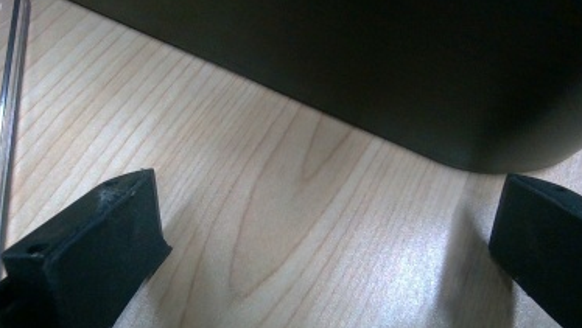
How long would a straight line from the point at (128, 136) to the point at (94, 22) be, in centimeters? 5.7 cm
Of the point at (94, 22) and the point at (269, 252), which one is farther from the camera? the point at (94, 22)
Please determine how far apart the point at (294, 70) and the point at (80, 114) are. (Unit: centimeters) 7.4 cm
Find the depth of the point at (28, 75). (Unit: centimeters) 12.2 cm
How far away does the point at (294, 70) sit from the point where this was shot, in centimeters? 10.2 cm
